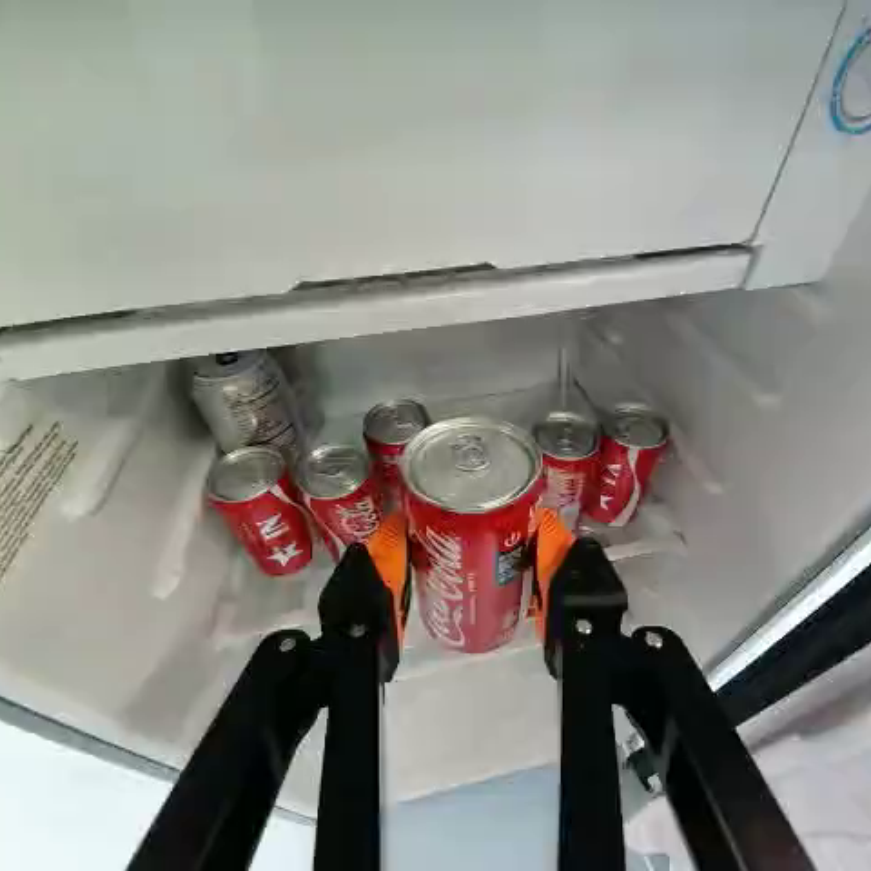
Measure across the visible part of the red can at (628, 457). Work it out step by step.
Actual size ≈ 10.9 cm
Endpoints: (615, 524), (640, 404)
Size in pixels = sqrt((640 - 615)^2 + (524 - 404)^2) = 123 px
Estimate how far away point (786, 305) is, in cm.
24.5
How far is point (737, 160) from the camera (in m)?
0.17
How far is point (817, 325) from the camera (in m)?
0.23
